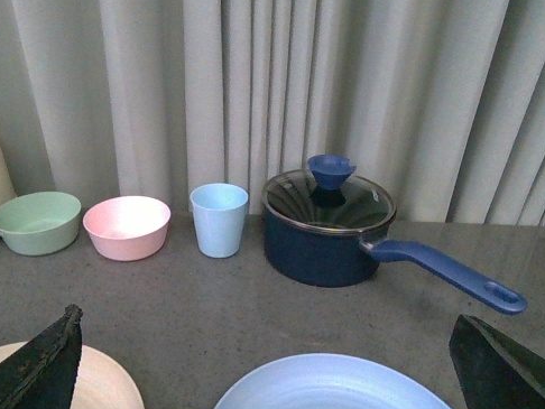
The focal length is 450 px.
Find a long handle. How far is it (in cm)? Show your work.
Position in the image: (476, 284)
Endpoints: (376, 243), (526, 304)
Apparent size = sqrt((526 - 376)**2 + (304 - 243)**2) = 162 px
Actual size ~ 15.6 cm
Distance = focal length * actual size / apparent size = 450 * 15.6 / 162 = 43.3 cm
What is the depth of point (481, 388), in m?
0.089
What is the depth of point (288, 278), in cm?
56.7
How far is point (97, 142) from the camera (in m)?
0.705
